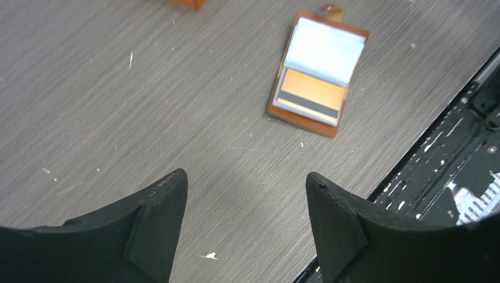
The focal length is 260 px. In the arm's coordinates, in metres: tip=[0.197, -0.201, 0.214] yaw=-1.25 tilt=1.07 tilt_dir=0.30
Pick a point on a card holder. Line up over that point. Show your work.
Card holder: at (306, 109)
Where the gripper would land: (241, 185)
Gap right in the image ≈ 0.087 m
Gap up in the image ≈ 0.102 m
Image right, in the arm's axes = (cos(yaw), sin(yaw)) = (cos(-1.25), sin(-1.25)) = (0.315, -0.949)
Image up, in the arm's axes = (-sin(yaw), cos(yaw)) = (0.949, 0.315)
Move = gap right × image right + gap up × image up = 0.087 × (0.315, -0.949) + 0.102 × (0.949, 0.315) = (0.124, -0.050) m
New position = tip + move = (0.197, -0.201) + (0.124, -0.050) = (0.321, -0.251) m
Distance to move = √(0.124² + (-0.050)²) = 0.134 m
Lined up before the move (within 0.02 m)? 0.134 ≥ 0.02, so no
